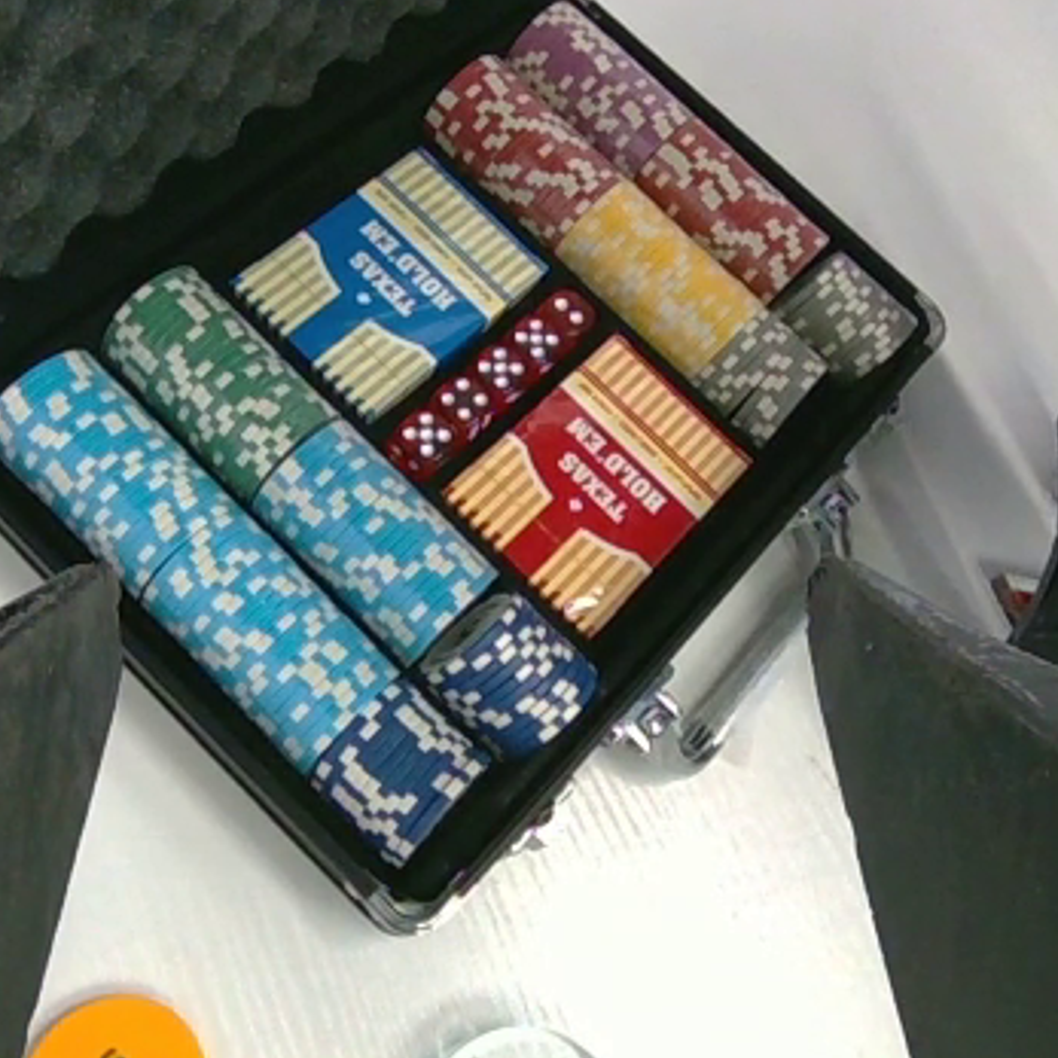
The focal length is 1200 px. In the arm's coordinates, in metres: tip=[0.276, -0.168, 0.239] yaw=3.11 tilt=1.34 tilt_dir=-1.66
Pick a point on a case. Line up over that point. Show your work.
Case: at (62, 1)
Spot straight below the gripper: (301, 830)
Gap right in the picture ≈ -0.077 m
Gap up in the picture ≈ 0.172 m
Picture right, in the arm's axes = (cos(yaw), sin(yaw)) = (cos(3.11), sin(3.11)) = (-1.000, 0.032)
Picture up, in the arm's axes = (-sin(yaw), cos(yaw)) = (-0.032, -1.000)
Move = gap right × picture right + gap up × picture up = -0.077 × (-1.000, 0.032) + 0.172 × (-0.032, -1.000) = (0.071, -0.174) m
New position = tip + move = (0.276, -0.168) + (0.071, -0.174) = (0.347, -0.342) m
Distance to move = √(0.071² + (-0.174)²) = 0.188 m
Lined up already (within 0.02 m)? 0.188 ≥ 0.02, so no
